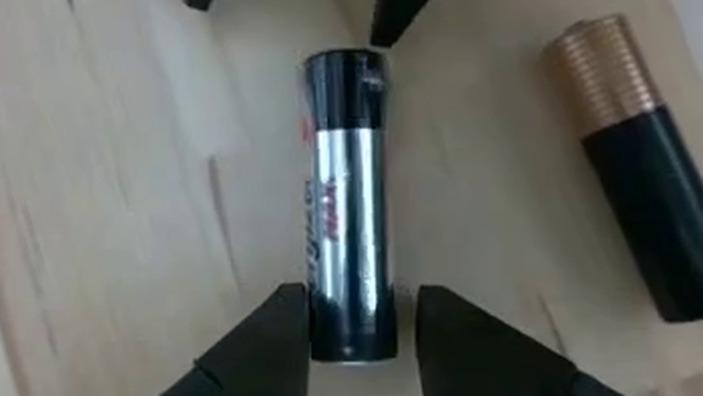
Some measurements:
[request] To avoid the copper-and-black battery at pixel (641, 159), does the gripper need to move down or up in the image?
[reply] down
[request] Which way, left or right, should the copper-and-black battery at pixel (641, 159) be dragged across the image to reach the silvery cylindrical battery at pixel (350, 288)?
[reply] left
